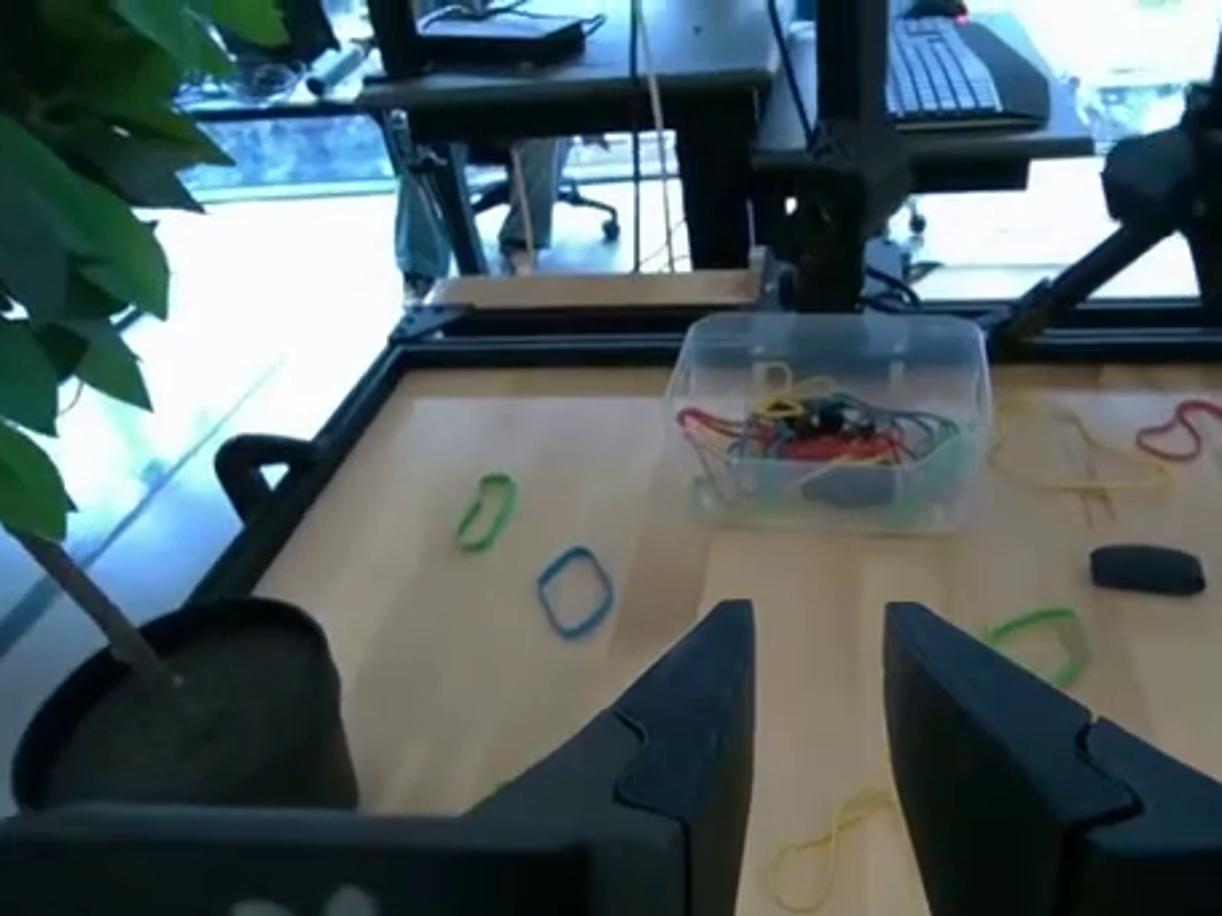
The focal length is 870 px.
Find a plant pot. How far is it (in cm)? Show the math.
Position in the image: (235, 740)
Edges: (43, 705), (338, 703)
Apparent size = √((338 − 43)² + (705 − 703)²) = 295 px
True size ≈ 12.3 cm
Distance = focal length × true size / apparent size = 870 × 12.3 / 295 = 36.3 cm
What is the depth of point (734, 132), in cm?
90.7
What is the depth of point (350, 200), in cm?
365.4
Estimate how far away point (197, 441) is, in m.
2.337
